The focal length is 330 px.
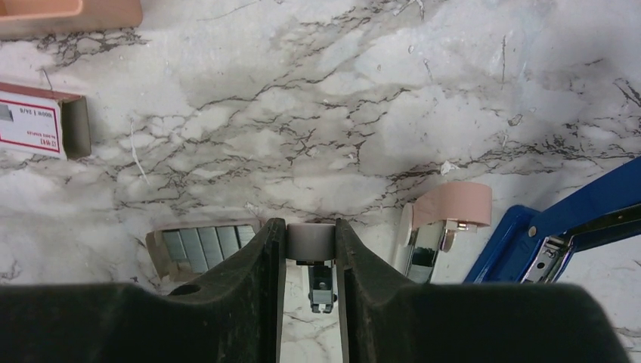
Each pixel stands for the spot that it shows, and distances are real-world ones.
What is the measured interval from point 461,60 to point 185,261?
214 millimetres

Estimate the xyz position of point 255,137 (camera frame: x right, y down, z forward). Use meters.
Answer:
(-0.041, -0.028, 0.198)

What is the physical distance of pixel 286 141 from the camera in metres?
0.197

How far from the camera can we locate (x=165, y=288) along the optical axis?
244 millimetres

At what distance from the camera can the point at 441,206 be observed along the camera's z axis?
0.444 feet

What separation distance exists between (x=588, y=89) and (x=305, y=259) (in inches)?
6.72

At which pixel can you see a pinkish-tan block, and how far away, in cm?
(447, 205), 13.2 cm

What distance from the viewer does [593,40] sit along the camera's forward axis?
163mm

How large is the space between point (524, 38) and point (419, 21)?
0.177 ft

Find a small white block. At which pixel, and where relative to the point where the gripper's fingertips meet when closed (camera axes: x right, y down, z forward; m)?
(310, 241), offset (0.000, 0.006, -0.010)

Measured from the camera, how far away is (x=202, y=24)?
0.180 meters

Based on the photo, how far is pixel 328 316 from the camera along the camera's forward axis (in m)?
0.236

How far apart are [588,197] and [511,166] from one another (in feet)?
0.148

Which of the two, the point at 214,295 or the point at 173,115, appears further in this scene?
the point at 173,115

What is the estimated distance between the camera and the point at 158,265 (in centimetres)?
21.9

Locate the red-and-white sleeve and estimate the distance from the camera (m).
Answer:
(30,121), 0.193 m

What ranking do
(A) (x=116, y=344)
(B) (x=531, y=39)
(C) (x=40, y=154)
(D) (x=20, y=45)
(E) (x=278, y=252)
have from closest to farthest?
(A) (x=116, y=344) → (E) (x=278, y=252) → (B) (x=531, y=39) → (D) (x=20, y=45) → (C) (x=40, y=154)

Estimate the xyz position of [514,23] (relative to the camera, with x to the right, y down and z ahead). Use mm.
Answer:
(97, -81, 164)

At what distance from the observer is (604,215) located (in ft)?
0.485
